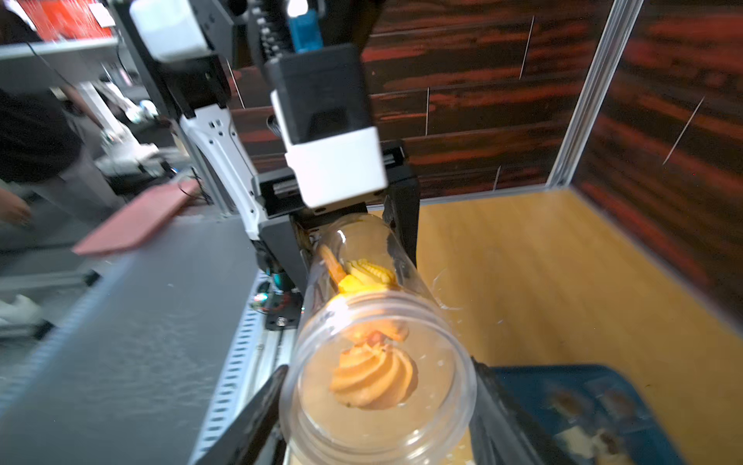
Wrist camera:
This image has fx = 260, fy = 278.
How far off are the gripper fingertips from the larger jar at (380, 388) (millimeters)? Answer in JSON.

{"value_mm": 7}

